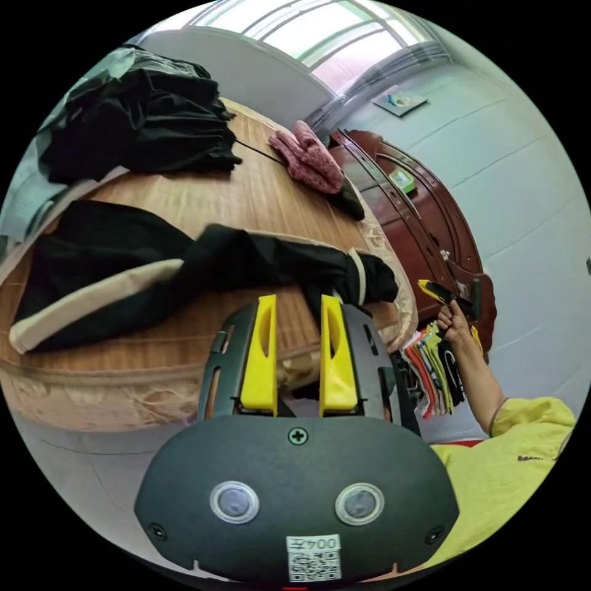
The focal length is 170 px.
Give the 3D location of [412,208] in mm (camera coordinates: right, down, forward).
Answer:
(772, -628, 932)

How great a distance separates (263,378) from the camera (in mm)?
70

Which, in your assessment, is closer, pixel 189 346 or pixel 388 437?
pixel 388 437

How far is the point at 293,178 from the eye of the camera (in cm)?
59.5

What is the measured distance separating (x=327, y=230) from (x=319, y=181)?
9.93 inches

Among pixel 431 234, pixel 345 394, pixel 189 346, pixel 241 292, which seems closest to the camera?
pixel 345 394

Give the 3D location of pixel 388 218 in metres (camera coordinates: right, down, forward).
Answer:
(0.603, -0.549, 0.996)

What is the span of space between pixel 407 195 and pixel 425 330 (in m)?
1.010

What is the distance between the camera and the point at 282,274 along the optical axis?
12.31 inches

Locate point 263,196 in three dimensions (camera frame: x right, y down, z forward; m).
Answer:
(-0.096, -0.281, 0.414)

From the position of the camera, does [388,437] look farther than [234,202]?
No

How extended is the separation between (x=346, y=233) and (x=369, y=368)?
2.486ft

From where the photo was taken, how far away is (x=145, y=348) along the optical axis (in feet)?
0.475

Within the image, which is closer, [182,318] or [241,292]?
[182,318]

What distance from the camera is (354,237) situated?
2.571 ft

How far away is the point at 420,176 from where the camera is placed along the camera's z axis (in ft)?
3.111

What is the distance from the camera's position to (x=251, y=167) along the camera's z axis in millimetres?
436

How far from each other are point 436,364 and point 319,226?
2.433 feet

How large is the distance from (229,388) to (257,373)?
0.014 meters

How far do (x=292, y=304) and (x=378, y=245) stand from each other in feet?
2.661

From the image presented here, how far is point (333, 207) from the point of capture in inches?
30.19

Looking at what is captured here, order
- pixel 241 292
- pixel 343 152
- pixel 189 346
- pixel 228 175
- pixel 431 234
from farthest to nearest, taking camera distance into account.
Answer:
pixel 343 152 > pixel 431 234 > pixel 228 175 > pixel 241 292 > pixel 189 346

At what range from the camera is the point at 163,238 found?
0.644 ft
